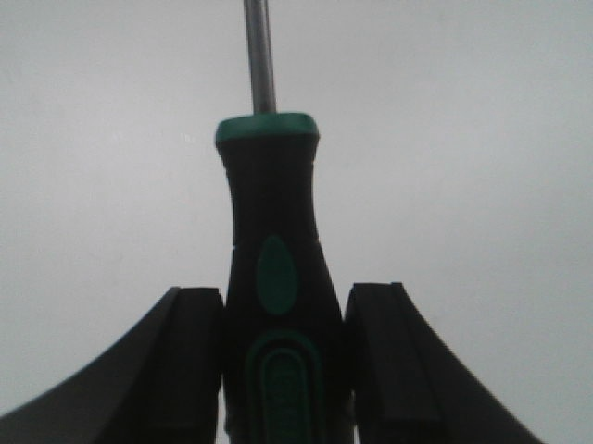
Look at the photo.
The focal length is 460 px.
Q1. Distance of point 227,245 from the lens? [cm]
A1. 32.2 centimetres.

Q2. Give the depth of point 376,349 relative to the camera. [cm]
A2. 8.4 centimetres.

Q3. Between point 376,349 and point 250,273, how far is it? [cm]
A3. 3.3 centimetres.

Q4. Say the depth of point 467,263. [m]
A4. 0.326 metres.

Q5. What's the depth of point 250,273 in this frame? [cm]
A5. 10.3 centimetres.

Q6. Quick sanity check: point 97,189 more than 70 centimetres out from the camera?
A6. No.

